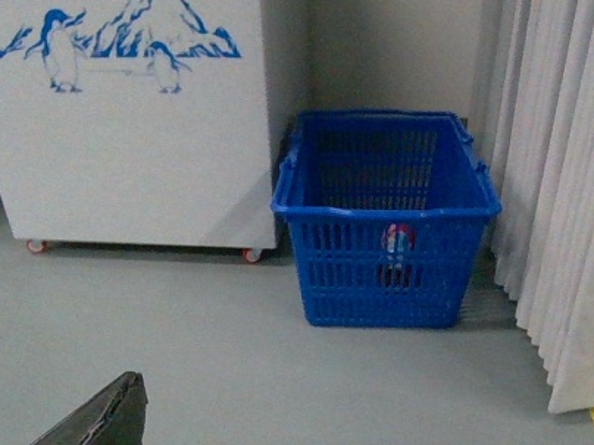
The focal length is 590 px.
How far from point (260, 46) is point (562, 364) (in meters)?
0.613

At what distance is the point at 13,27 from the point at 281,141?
441mm

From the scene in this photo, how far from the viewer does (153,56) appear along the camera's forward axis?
0.905m

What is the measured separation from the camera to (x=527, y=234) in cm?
88.8

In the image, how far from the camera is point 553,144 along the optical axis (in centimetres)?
76.5

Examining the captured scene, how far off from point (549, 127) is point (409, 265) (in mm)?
276

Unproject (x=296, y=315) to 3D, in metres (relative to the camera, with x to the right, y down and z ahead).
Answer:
(-0.001, 0.154, 0.963)

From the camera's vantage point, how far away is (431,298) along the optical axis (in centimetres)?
89.6

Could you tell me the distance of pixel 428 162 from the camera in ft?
3.878

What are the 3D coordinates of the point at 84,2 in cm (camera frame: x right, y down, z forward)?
(-30.2, -31.4, 87.6)

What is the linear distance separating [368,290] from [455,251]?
145 millimetres

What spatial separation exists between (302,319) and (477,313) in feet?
0.954

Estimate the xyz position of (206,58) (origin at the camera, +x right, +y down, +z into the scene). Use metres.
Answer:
(-0.133, -0.244, 0.898)

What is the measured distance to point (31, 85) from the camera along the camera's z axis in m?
0.947

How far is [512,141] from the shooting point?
0.921 metres

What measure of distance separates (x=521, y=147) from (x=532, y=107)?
0.228ft

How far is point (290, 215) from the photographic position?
819mm

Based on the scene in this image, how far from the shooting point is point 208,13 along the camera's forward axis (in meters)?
0.866
